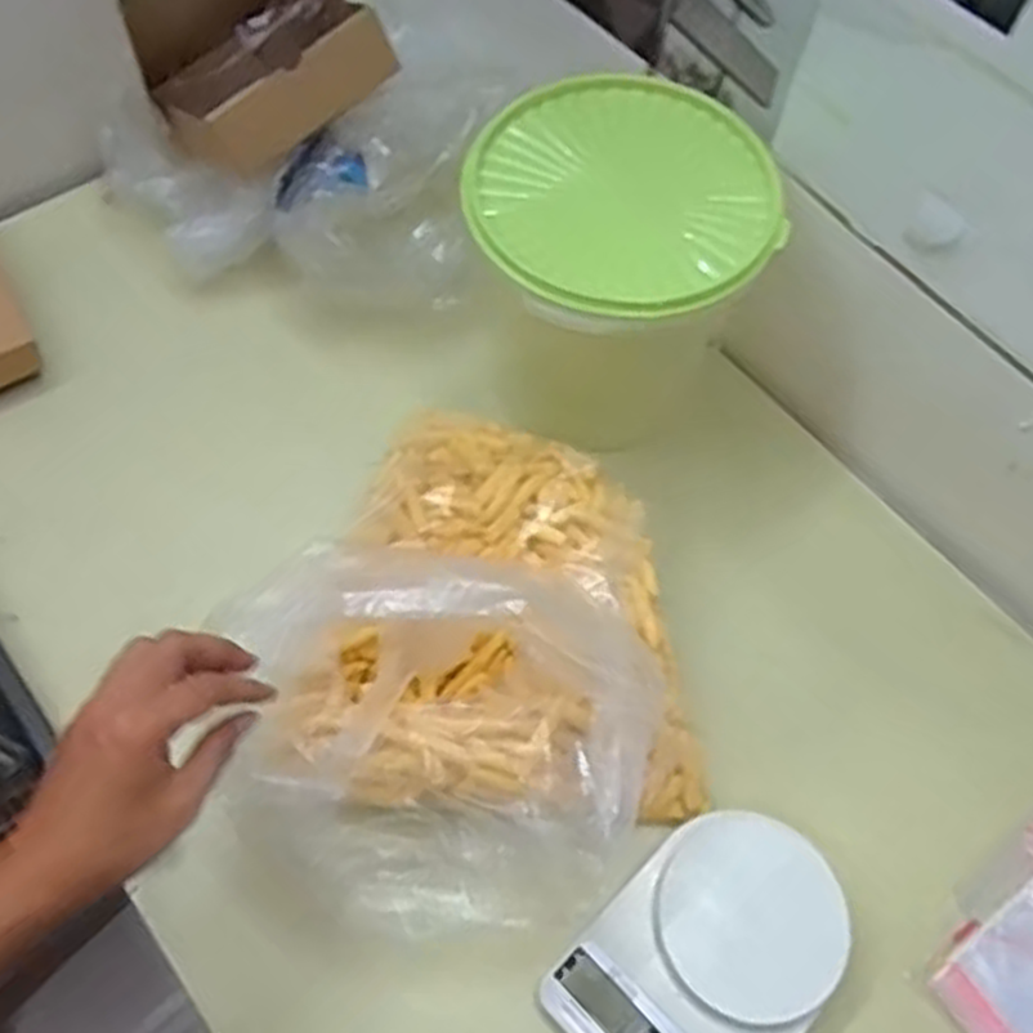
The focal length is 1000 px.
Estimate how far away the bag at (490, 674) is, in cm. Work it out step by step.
Edges: (460, 416), (460, 929)
Actual span ≈ 32.3 cm
Apparent span = 929 − 416 = 513 px
Depth = focal length × actual span / apparent span = 1000 × 32.3 / 513 = 63.0 cm
